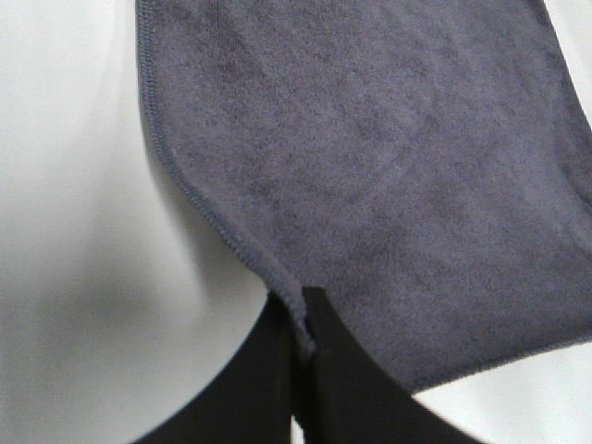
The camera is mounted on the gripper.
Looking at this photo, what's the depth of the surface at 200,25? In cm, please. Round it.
As far as I can tell, the surface at 200,25 is 21 cm from the camera.
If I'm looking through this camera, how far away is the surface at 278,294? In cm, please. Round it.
The estimated depth of the surface at 278,294 from the camera is 11 cm.
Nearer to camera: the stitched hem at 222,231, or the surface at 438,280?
Between the stitched hem at 222,231 and the surface at 438,280, the one closer to the camera is the stitched hem at 222,231.
